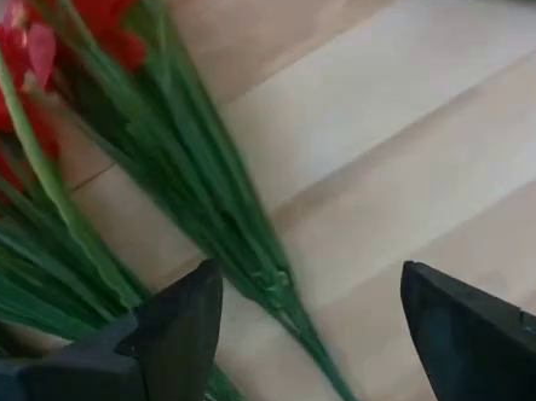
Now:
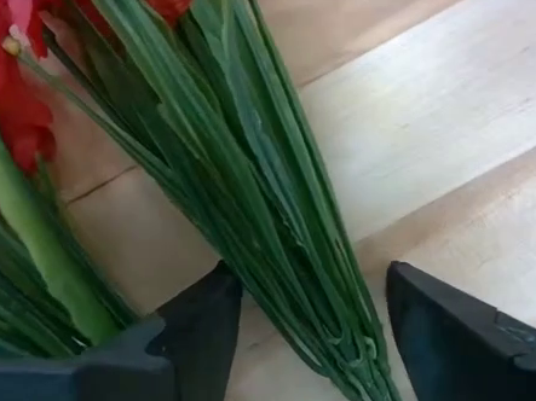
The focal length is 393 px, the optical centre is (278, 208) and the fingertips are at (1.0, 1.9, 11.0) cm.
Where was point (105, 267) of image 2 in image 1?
[102, 233]
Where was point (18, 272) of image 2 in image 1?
[43, 231]
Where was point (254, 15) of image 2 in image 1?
[188, 59]
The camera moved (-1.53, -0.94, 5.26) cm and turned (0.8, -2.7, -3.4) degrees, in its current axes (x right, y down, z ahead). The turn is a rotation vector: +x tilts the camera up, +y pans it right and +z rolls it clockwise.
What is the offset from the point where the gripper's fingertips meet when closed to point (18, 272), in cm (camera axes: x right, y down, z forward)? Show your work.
Match in image 1: (43, 231)
Lens distortion: small
Without the rotation = (43, 231) rotated by (-0.8, 2.7, 3.4) degrees = (66, 223)
Shift in y = 223 - 272 = -49 px
Pixels from centre = 223 - 208 = 15 px
Depth = (focal length × move down - pixels from centre × move ahead) / shift = (393 × (-0.94) - 15 × 5.26) / (-49) = (-369.42 - 78.9) / (-49) = -448.32 / (-49) = 9.1 cm
Right of the camera = (x - centre x) × depth / focal length = (18 - 278) × 9.1 / 393 = -6.0 cm
Down from the camera = (y - centre y) × depth / focal length = (272 - 208) × 9.1 / 393 = 1.5 cm
From the fingertips = (right, down, depth) - fingertips = (-6.0, 1.5, 9.1) - (1.0, 1.9, 11.0) = (-7.0, -0.4, -1.9) cm
If I closed now, would that point be between the fingertips? no
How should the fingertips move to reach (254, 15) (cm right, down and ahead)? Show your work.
Match in image 1: (188, 59)
Lens distortion: small
Without the rotation = (188, 59) rotated by (-0.8, 2.7, 3.4) degrees = (216, 62)
Shift in y = 62 - 15 = 47 px
Pixels from centre = 62 - 208 = -146 px
Depth = (focal length × move down - pixels from centre × move ahead) / shift = (393 × (-0.94) - (-146) × 5.26) / 47 = (-369.42 - (-767.96)) / 47 = 398.54 / 47 = 8.5 cm
Right of the camera = (x - centre x) × depth / focal length = (254 - 278) × 8.5 / 393 = -0.5 cm
Down from the camera = (y - centre y) × depth / focal length = (15 - 208) × 8.5 / 393 = -4.2 cm
From the fingertips = (right, down, depth) - fingertips = (-0.5, -4.2, 8.5) - (1.0, 1.9, 11.0) = (-1.5, -6.1, -2.5) cm
If I closed now, would that point be between the fingertips? no
